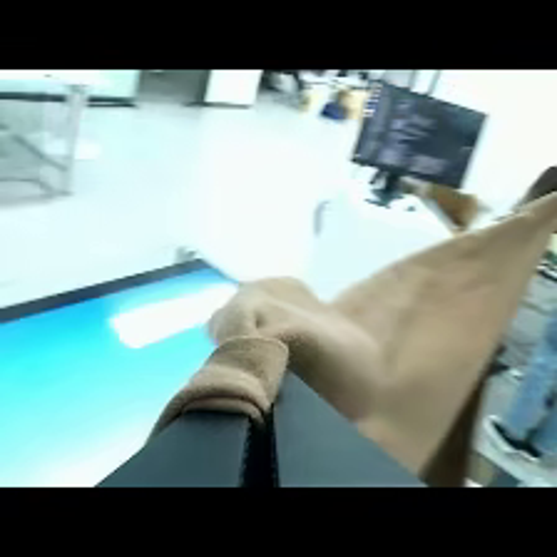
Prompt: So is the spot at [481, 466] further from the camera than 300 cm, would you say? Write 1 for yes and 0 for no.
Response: 0

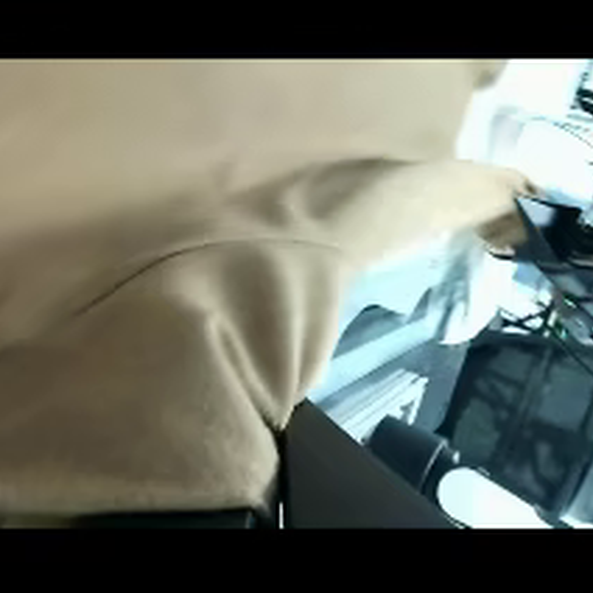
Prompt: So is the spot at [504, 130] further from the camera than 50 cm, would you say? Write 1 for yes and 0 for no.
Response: 1

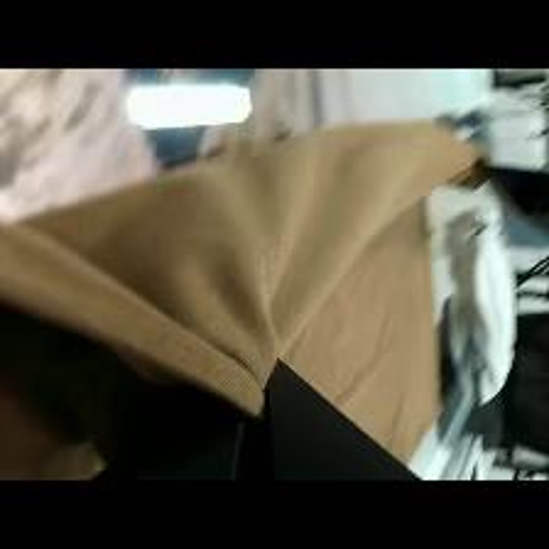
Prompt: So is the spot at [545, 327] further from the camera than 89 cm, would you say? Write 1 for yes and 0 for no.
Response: 1

